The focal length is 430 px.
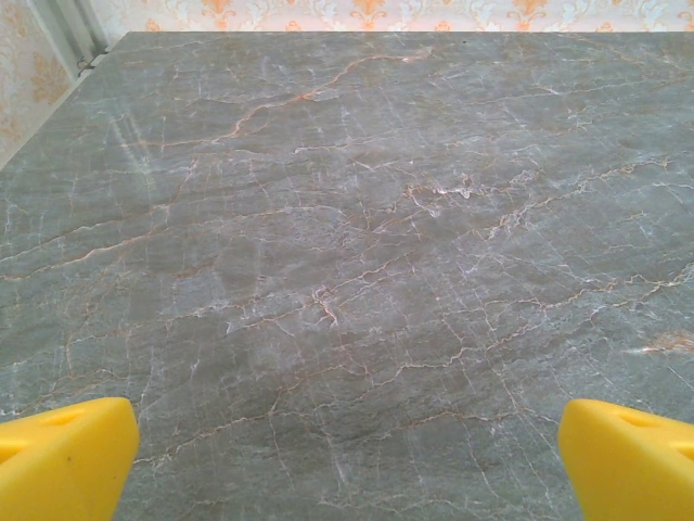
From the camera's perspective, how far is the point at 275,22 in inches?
16.06

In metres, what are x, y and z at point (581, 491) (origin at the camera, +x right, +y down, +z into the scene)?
(0.047, 0.045, 0.082)

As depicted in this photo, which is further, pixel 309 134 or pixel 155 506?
pixel 309 134

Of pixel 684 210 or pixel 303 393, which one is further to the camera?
pixel 684 210

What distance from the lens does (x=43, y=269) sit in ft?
0.73

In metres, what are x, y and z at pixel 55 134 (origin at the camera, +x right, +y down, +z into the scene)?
(-0.206, -0.092, 0.305)

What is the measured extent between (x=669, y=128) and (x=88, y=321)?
0.37 meters

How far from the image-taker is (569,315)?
19.4cm

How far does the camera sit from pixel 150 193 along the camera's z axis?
259mm

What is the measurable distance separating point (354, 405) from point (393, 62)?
289 millimetres

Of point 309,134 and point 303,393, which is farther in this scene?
point 309,134

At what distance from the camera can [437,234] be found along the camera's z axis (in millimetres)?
228

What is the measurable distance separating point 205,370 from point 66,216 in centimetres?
14.2

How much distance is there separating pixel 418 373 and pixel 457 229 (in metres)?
0.09

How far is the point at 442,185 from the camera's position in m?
0.25

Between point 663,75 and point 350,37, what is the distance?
0.25 metres

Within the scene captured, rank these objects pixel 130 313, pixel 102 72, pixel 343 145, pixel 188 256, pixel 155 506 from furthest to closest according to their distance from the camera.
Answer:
pixel 102 72
pixel 343 145
pixel 188 256
pixel 130 313
pixel 155 506

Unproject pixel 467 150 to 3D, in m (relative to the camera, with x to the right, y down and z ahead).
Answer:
(0.081, -0.071, 0.273)

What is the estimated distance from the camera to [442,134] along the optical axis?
286 millimetres

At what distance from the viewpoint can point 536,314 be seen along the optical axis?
0.20 m

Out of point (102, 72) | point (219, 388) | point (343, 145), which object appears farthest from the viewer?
point (102, 72)

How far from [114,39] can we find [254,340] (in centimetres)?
40.8

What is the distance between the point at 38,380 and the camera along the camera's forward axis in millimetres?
184
